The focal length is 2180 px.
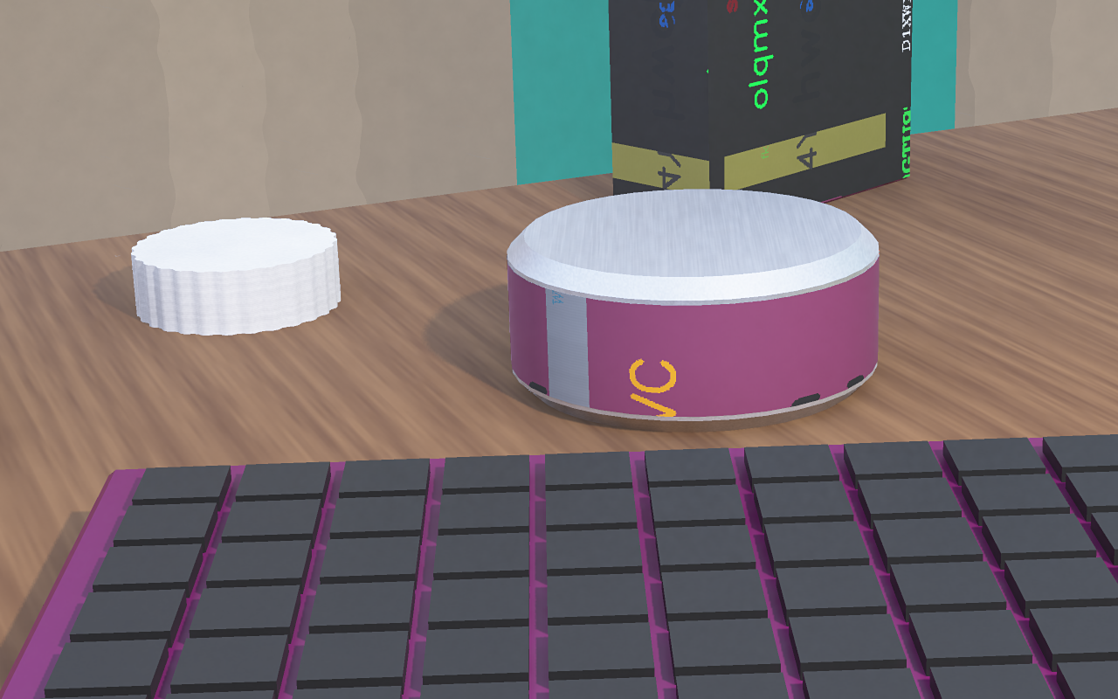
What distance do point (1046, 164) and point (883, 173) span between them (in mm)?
60

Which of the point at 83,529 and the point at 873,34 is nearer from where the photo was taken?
the point at 83,529

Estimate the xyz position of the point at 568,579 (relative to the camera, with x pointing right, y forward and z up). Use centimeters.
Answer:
(0.2, 36.1, -3.8)

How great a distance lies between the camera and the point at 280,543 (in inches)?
14.93

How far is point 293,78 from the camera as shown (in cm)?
380.5

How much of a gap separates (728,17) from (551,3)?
1.43 m

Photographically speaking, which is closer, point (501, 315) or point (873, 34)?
point (501, 315)

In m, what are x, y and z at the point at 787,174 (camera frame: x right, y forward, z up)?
(0.067, 0.641, 0.051)

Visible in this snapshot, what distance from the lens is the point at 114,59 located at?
12.203 ft

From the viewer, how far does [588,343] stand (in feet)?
1.55

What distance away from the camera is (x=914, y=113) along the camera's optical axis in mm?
1899

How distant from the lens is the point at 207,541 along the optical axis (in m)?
0.39

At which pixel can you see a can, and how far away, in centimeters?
(693, 308), 46.1 centimeters

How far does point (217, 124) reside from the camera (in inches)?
149.42

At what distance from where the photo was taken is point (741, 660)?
1.085 feet

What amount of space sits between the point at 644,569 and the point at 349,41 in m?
3.51

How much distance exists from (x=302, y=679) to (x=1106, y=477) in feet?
0.51

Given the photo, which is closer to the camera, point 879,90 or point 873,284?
point 873,284
